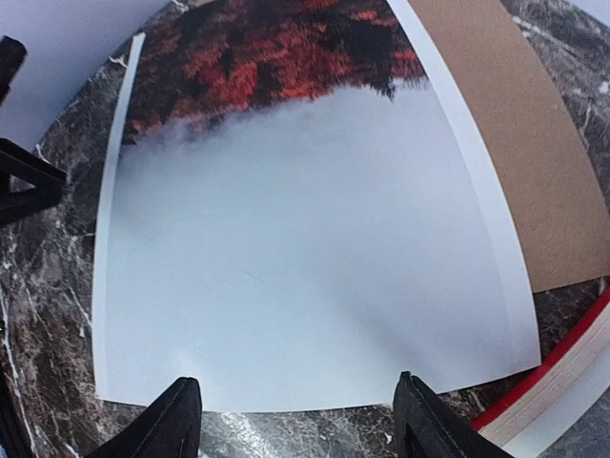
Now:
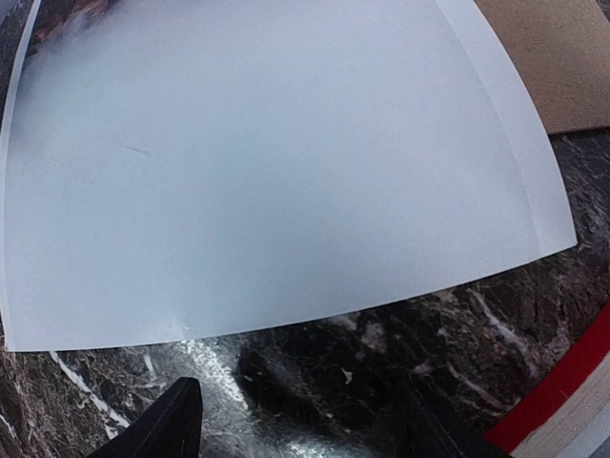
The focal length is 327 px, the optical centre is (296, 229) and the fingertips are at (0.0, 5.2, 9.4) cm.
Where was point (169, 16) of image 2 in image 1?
[271, 160]
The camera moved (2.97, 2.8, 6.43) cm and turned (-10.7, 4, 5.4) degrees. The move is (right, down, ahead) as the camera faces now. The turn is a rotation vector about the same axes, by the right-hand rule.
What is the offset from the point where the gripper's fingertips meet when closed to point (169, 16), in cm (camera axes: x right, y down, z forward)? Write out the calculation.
Same point in image 1: (271, 160)
Lens distortion: too large to triangulate
Estimated depth ≈ 13.5 cm
Right of the camera ≈ -6.5 cm
Down from the camera ≈ -11.0 cm
Offset = (right, down, depth) - fingertips = (-6.5, -11.0, 13.5) - (0.0, 5.2, 9.4) = (-6.5, -16.2, 4.1) cm
Between the fingers? no
